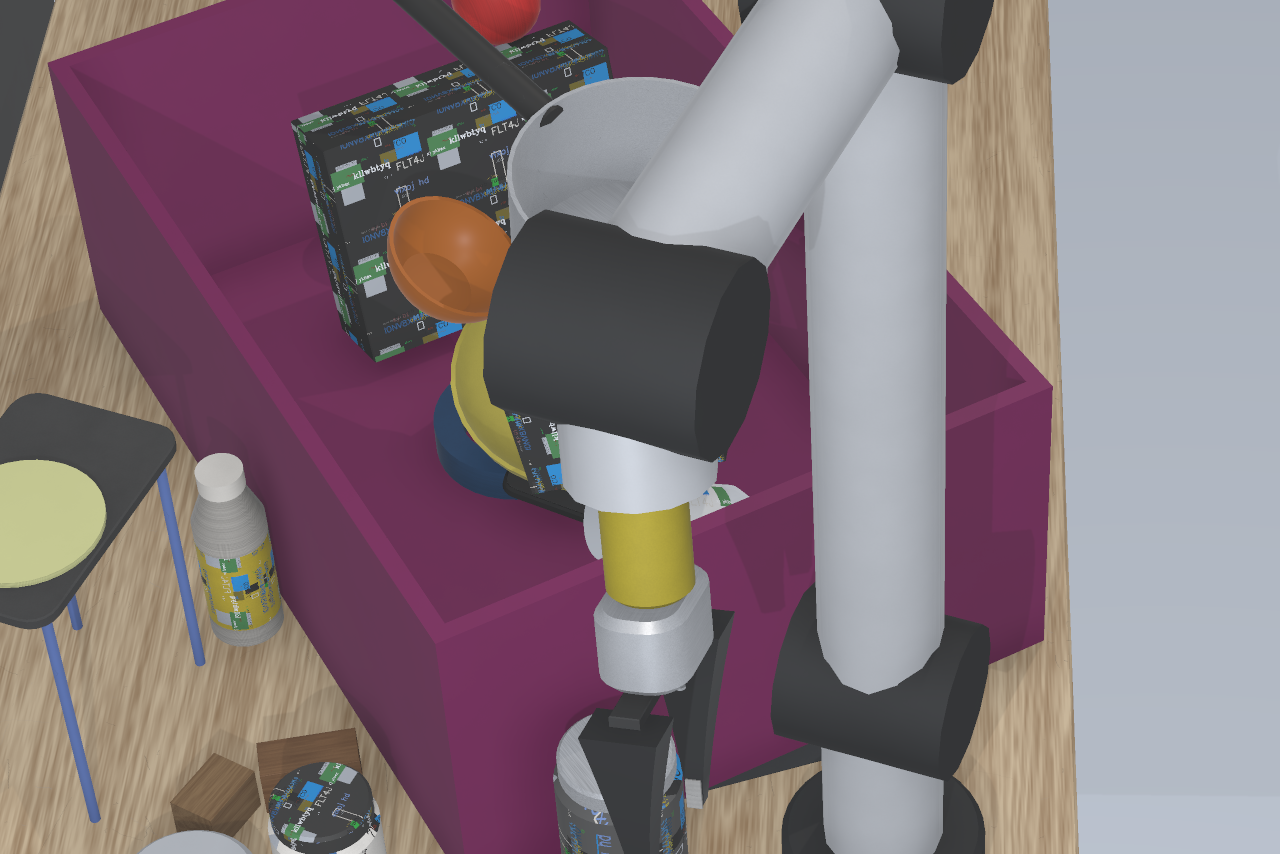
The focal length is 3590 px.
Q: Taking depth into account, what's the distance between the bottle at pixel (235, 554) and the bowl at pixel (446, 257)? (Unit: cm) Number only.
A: 26
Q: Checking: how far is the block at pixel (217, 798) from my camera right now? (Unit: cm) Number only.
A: 215
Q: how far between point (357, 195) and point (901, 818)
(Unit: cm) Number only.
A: 61
